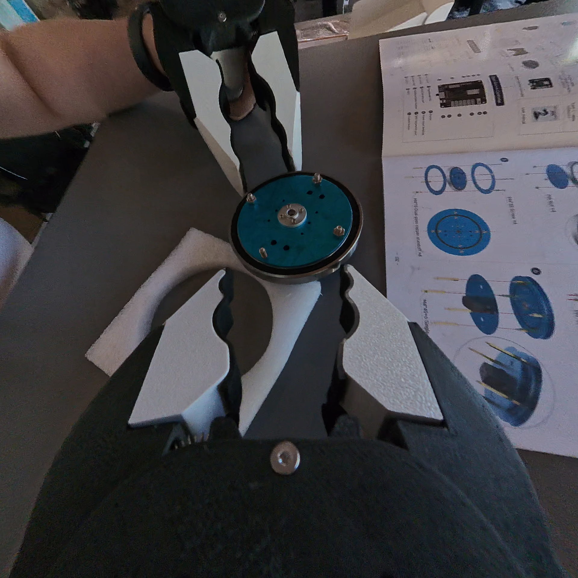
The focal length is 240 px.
The picture puts the surface at (336, 558) at a depth of 3.8 cm.
The segment joining the surface at (537, 575) and the surface at (316, 15) has a length of 421.0 cm.
The camera sees the surface at (265, 315) at a depth of 17.0 cm.
The estimated depth of the surface at (314, 543) from the camera is 4.0 cm.
